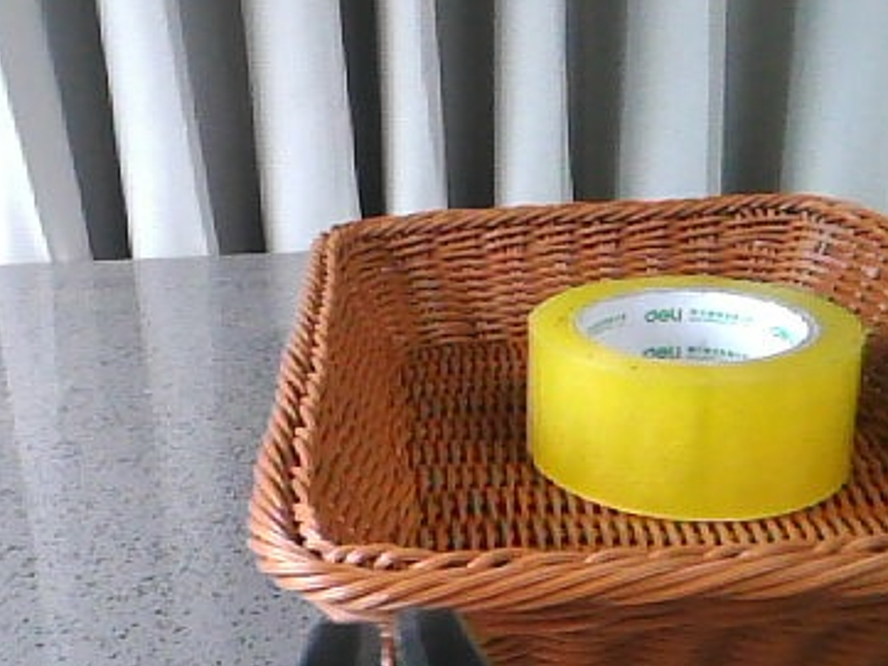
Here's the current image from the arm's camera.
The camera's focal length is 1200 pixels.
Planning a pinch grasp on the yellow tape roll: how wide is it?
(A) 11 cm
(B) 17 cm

(A) 11 cm

